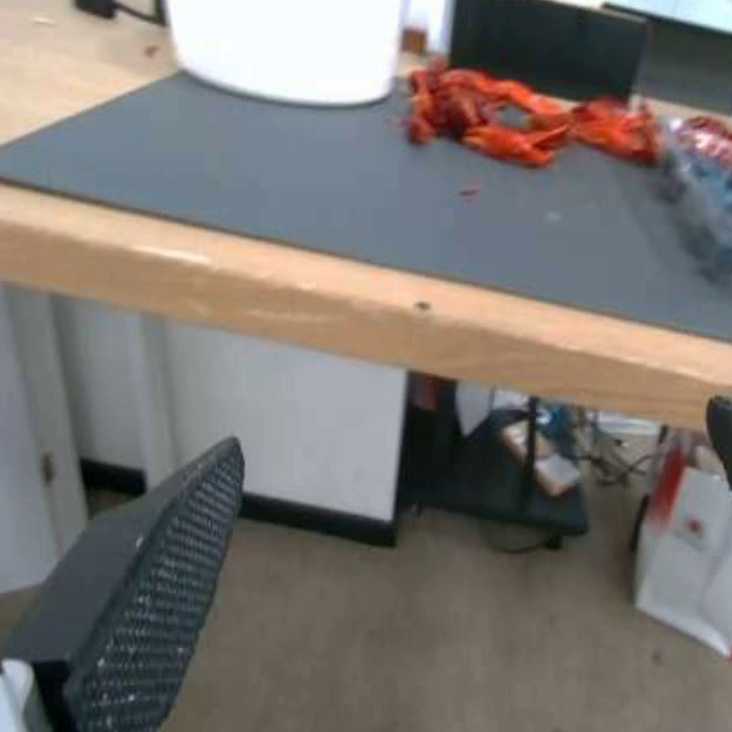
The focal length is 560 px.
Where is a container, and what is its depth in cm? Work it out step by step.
Location: (301, 36)
Endpoints: (172, 37), (400, 37)
Span in the image = 400 - 172 = 228 px
Actual span: about 18.3 cm
Distance from the camera = focal length * actual span / span in the image = 560 * 18.3 / 228 = 44.9 cm
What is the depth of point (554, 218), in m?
0.344
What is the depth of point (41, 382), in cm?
91.5
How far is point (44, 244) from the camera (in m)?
0.237
